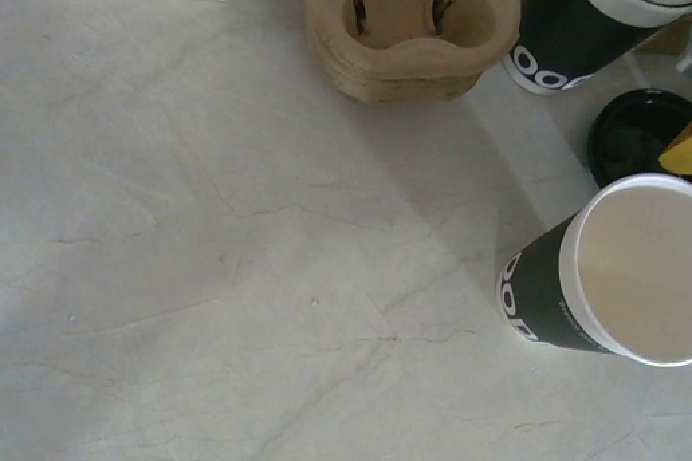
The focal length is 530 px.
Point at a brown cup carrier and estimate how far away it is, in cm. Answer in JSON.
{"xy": [390, 24], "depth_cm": 30.4}
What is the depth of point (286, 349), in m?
0.31
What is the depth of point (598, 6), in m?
0.26
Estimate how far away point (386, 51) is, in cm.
25.8
